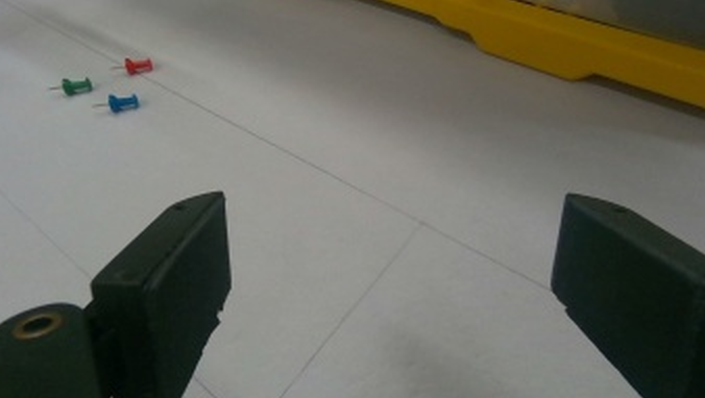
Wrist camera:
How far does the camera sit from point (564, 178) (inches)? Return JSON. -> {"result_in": 7.3}
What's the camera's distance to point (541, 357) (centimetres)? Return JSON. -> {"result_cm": 14.2}
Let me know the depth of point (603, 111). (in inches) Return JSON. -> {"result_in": 8.2}
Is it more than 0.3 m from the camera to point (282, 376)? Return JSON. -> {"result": false}
